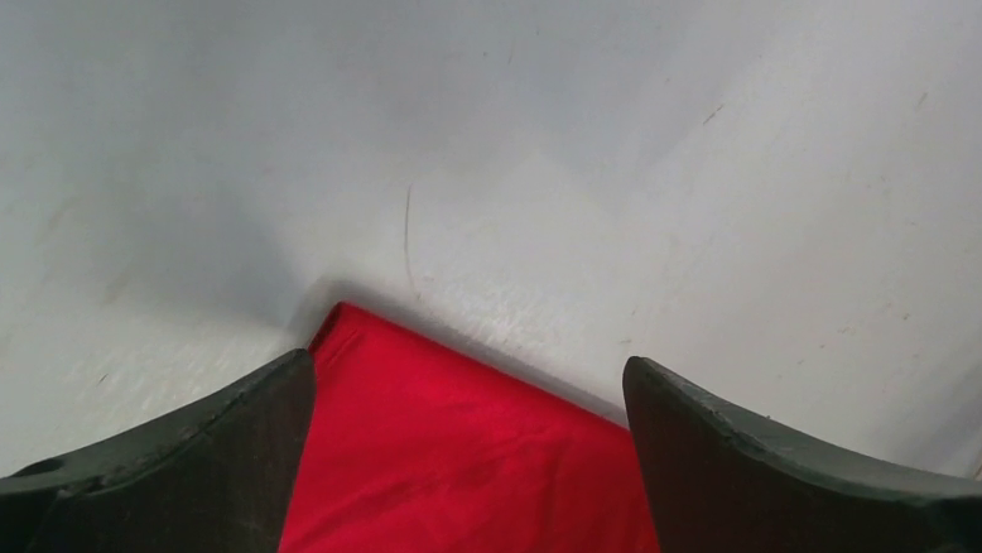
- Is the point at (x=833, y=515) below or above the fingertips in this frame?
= Below.
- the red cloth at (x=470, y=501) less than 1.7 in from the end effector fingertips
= No.
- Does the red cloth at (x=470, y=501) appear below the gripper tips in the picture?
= Yes.
